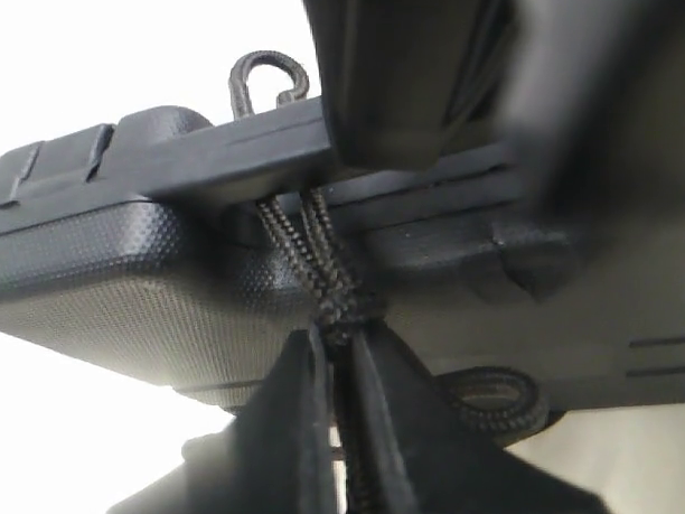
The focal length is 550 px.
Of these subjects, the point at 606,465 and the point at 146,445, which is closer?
the point at 606,465

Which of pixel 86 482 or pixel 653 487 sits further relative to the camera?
pixel 86 482

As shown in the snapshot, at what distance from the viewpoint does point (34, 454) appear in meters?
0.38

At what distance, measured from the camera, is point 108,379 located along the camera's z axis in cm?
39.1

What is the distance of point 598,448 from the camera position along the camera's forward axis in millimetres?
263

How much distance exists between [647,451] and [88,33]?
0.42 m

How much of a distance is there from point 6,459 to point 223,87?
338mm

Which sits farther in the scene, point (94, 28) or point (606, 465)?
point (94, 28)

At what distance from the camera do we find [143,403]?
36.8 centimetres

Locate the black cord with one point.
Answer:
(291,246)

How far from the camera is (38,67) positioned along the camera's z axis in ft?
1.19

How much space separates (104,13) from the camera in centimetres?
39.2

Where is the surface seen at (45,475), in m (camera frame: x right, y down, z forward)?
(-0.193, 0.141, 0.366)

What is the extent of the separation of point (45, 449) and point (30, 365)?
2.67 inches

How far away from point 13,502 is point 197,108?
0.32 m

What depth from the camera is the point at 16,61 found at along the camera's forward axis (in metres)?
0.35

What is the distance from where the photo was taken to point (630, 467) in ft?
0.83

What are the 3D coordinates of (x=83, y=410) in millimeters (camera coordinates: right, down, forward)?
(-177, 104, 384)
